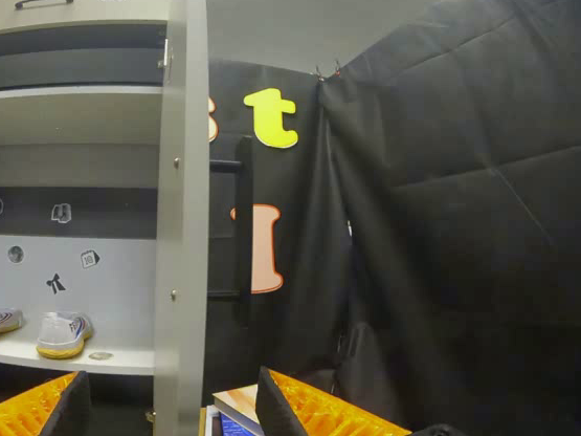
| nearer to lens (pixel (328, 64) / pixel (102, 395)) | pixel (102, 395) |
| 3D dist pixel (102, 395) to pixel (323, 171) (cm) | 106.3 |
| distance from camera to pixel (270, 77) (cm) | 124.9 |
